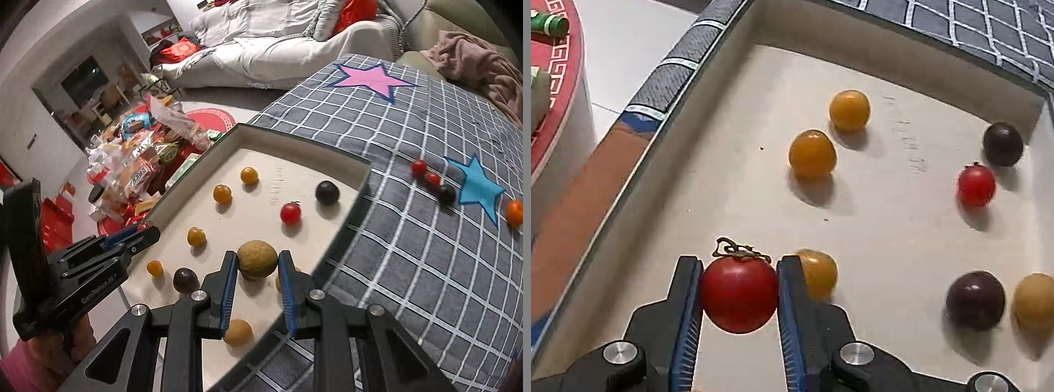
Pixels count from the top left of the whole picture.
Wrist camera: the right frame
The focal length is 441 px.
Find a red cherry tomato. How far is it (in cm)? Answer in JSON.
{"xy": [738, 295], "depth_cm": 10.8}
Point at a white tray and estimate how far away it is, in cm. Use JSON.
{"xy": [884, 39], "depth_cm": 26.2}
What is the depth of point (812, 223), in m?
0.197
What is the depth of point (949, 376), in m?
0.158
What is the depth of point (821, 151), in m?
0.200
